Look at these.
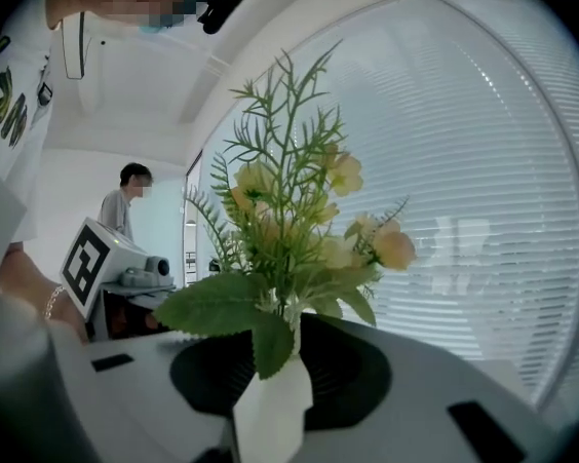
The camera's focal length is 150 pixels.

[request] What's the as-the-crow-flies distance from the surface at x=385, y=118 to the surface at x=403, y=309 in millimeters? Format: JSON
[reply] {"result_mm": 572}
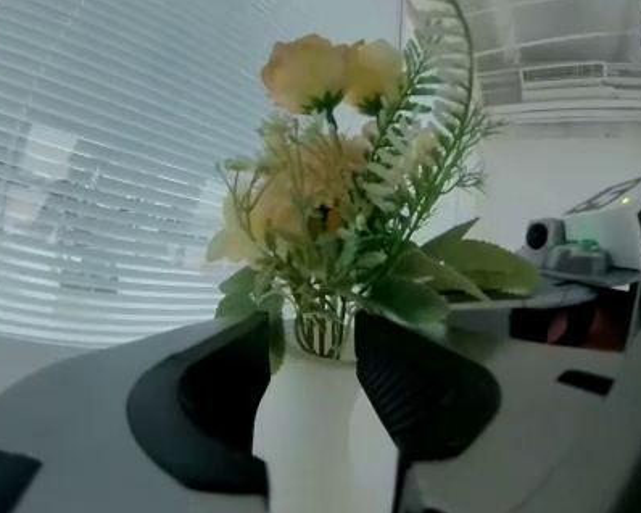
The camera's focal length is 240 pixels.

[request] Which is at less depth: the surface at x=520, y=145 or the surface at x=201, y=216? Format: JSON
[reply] {"result": "surface at x=201, y=216"}
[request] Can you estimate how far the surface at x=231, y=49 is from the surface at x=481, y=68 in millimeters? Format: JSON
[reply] {"result_mm": 3452}
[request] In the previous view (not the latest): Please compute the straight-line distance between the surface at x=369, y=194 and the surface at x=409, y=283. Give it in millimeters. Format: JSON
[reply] {"result_mm": 275}
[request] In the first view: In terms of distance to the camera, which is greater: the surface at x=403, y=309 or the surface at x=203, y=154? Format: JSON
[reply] {"result": "surface at x=203, y=154"}
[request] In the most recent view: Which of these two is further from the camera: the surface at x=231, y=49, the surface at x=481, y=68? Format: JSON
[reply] {"result": "surface at x=481, y=68"}
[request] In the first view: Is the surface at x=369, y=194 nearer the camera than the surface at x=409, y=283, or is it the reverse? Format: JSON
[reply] {"result": "surface at x=409, y=283"}
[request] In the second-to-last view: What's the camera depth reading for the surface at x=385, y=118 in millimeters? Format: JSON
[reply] {"result_mm": 381}
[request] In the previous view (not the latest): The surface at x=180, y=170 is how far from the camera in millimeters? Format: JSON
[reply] {"result_mm": 2123}
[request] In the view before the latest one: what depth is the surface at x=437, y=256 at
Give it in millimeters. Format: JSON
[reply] {"result_mm": 290}
